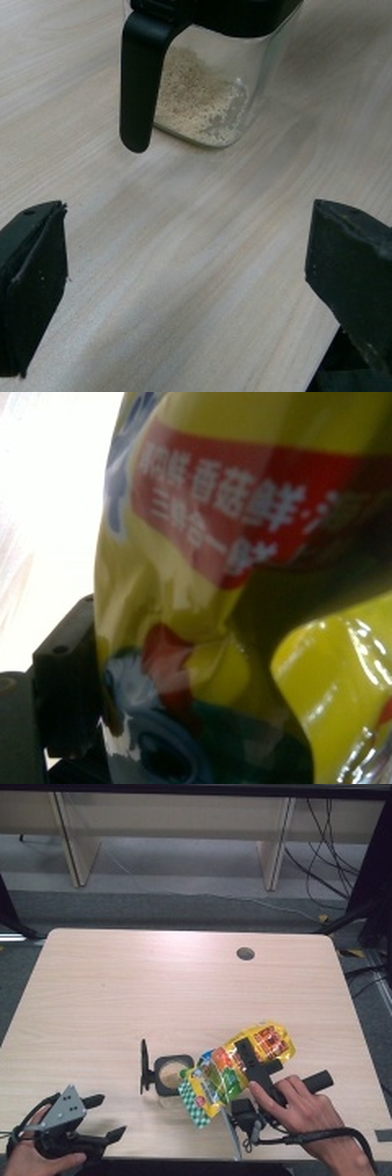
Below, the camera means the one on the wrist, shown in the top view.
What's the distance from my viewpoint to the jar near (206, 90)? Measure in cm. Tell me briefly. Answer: Somewhere near 17.0 cm.
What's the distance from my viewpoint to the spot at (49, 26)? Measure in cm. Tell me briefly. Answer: Somewhere near 25.4 cm.
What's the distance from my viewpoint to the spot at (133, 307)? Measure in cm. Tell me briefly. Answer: Somewhere near 13.9 cm.
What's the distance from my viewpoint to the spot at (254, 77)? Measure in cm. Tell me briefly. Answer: Somewhere near 16.5 cm.
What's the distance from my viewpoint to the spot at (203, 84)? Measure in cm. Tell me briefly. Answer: Somewhere near 16.8 cm.
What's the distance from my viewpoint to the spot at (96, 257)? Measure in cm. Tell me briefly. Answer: Somewhere near 14.9 cm.
